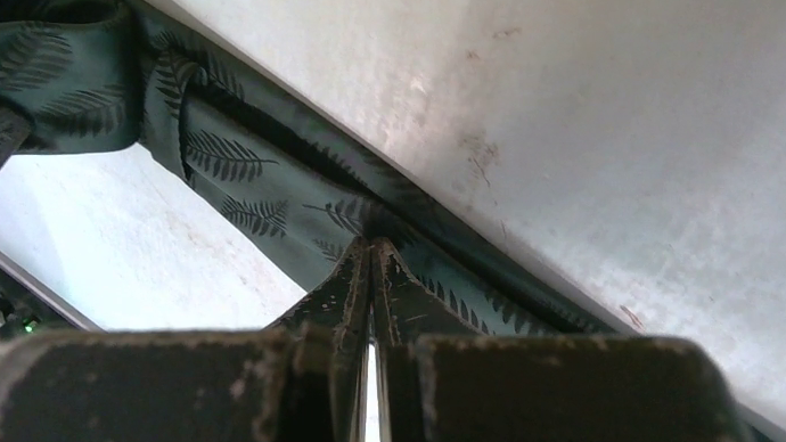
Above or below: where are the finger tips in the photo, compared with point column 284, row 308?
above
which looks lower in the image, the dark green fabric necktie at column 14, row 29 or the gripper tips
the gripper tips
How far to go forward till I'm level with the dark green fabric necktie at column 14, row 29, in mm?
38
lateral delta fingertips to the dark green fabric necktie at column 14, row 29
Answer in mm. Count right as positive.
-98
